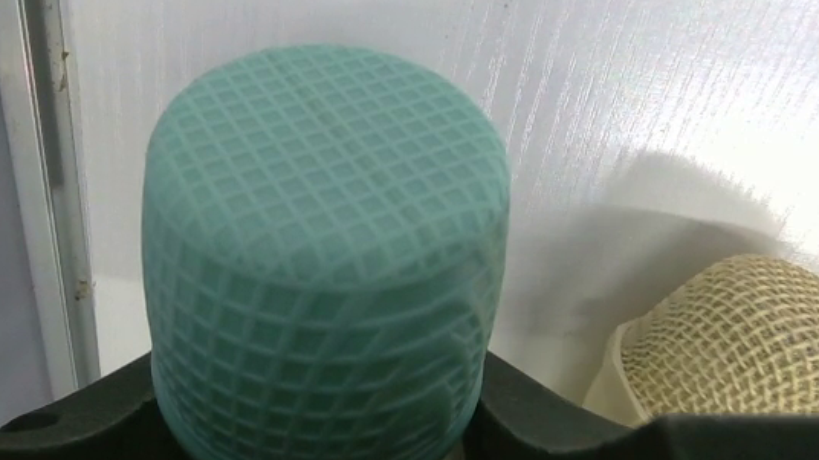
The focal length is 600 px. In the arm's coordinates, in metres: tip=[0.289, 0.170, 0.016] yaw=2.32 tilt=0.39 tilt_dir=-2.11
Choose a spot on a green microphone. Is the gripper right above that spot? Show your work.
Green microphone: at (324, 277)
Where the gripper would land: (331, 311)
Offset right in the picture ≈ 0.012 m
Offset up in the picture ≈ 0.056 m
Picture right, in the arm's axes = (cos(yaw), sin(yaw)) = (cos(2.32), sin(2.32)) = (-0.681, 0.732)
Picture up, in the arm's axes = (-sin(yaw), cos(yaw)) = (-0.732, -0.681)
Move = offset right × picture right + offset up × picture up = 0.012 × (-0.681, 0.732) + 0.056 × (-0.732, -0.681) = (-0.049, -0.029) m
New position = tip + move = (0.289, 0.170) + (-0.049, -0.029) = (0.240, 0.141) m
Distance to move = √((-0.049)² + (-0.029)²) = 0.057 m
Lined up (within 0.02 m)? 0.057 ≥ 0.02, so no
